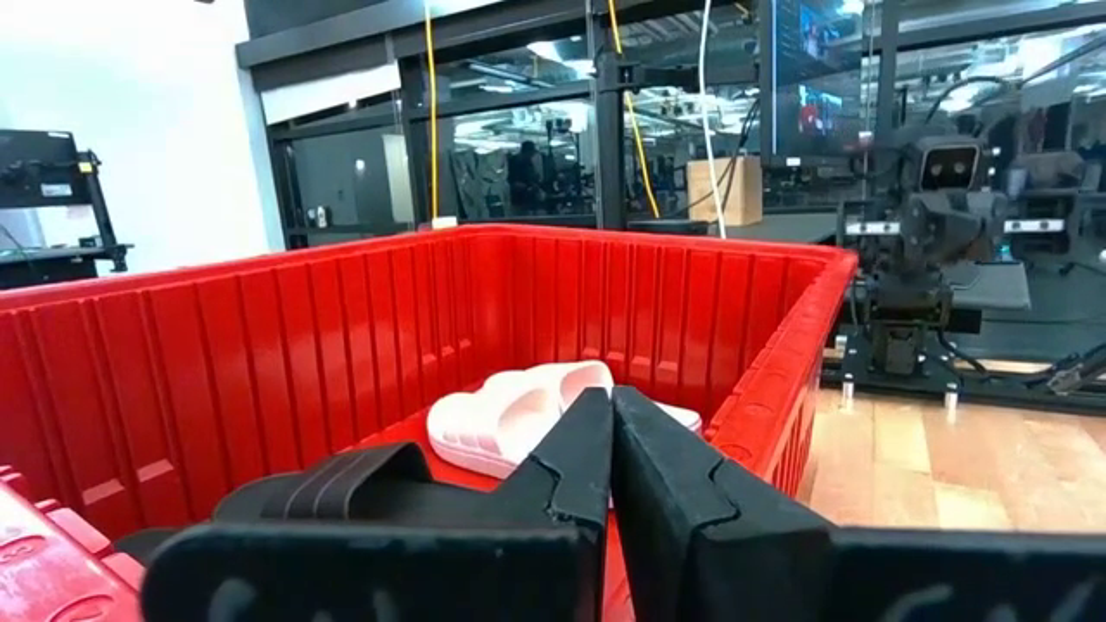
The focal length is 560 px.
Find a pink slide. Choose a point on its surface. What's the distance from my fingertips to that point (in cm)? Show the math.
Where the fingertips would meet: at (609, 414), depth: about 11.0 cm
Pink slide: at (489, 424), depth: about 51.0 cm
Forward = object depth - fingertip depth = 51.0 - 11.0 = 40.0 cm
Right of the fingertips: about -7.2 cm
Down from the fingertips: about 7.9 cm
Total distance = sqrt(forward^2 + right^2 + down^2) = sqrt(40.0^2 + (-7.2)^2 + 7.9^2) = 41.4 cm
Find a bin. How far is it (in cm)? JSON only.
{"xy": [197, 377], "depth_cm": 43.2}
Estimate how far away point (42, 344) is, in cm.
34.9
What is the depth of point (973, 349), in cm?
82.1
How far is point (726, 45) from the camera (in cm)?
392.8
